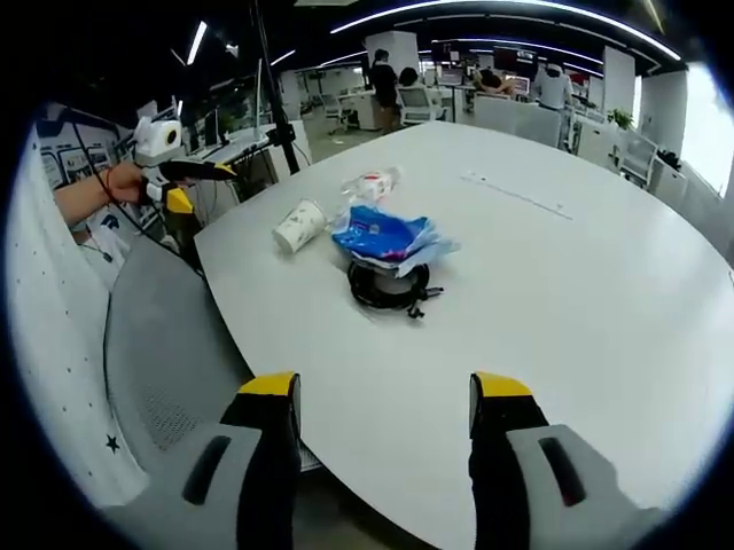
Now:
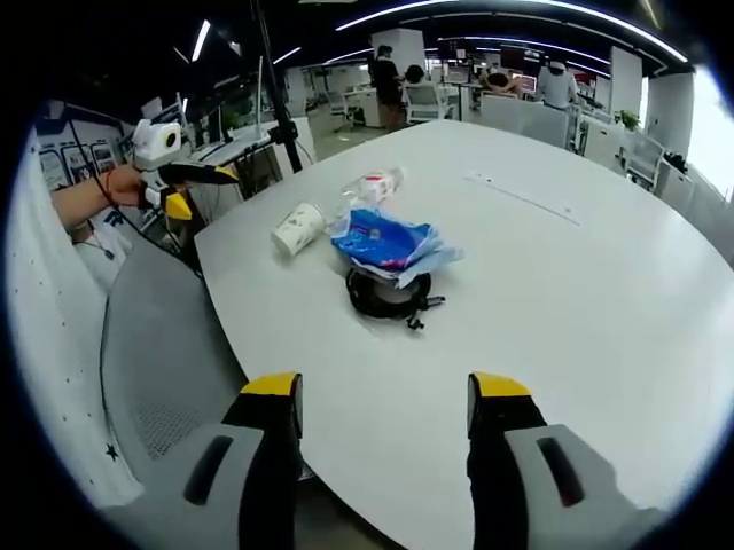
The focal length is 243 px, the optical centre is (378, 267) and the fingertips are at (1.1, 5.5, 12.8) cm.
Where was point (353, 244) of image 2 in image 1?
[354, 239]
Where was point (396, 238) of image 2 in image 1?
[394, 232]
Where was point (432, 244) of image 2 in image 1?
[429, 236]
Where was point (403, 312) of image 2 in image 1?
[403, 302]
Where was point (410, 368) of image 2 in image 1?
[411, 356]
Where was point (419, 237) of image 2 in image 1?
[416, 230]
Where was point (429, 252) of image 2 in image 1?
[426, 244]
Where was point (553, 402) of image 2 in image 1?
[552, 399]
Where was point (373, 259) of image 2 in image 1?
[373, 252]
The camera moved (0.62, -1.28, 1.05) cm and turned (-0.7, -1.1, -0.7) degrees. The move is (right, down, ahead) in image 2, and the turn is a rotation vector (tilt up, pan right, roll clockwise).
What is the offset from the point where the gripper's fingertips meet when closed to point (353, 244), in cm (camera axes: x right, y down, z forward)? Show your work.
Match in image 1: (354, 239)
Lens distortion: small
Corrected for the turn = (354, 239) rotated by (0.7, 1.1, 0.7) degrees = (359, 236)
Parallax in y = 236 − 244 = -8 px, too small to triangulate
Depth by eye ≈ 32.9 cm
Right of the camera = (x − centre x) × depth ÷ focal length = (353 − 378) × 32.9 ÷ 243 = -3.4 cm
Down from the camera = (y − centre y) × depth ÷ focal length = (244 − 267) × 32.9 ÷ 243 = -3.1 cm
From the fingertips = (right, down, depth) − fingertips = (-3.4, -3.1, 32.9) − (1.1, 5.5, 12.8) = (-4.5, -8.6, 20.1) cm
Between the fingers? no
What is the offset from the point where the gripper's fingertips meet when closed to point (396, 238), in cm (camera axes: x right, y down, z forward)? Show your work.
Match in image 1: (394, 232)
Lens distortion: small
Corrected for the turn = (394, 232) rotated by (0.7, 1.1, 0.7) degrees = (399, 229)
Parallax in y = 229 − 238 = -9 px, too small to triangulate
Depth by eye ≈ 31.7 cm
Right of the camera = (x − centre x) × depth ÷ focal length = (396 − 378) × 31.7 ÷ 243 = 2.3 cm
Down from the camera = (y − centre y) × depth ÷ focal length = (238 − 267) × 31.7 ÷ 243 = -3.8 cm
From the fingertips = (right, down, depth) − fingertips = (2.3, -3.8, 31.7) − (1.1, 5.5, 12.8) = (1.2, -9.3, 18.9) cm
Between the fingers? no
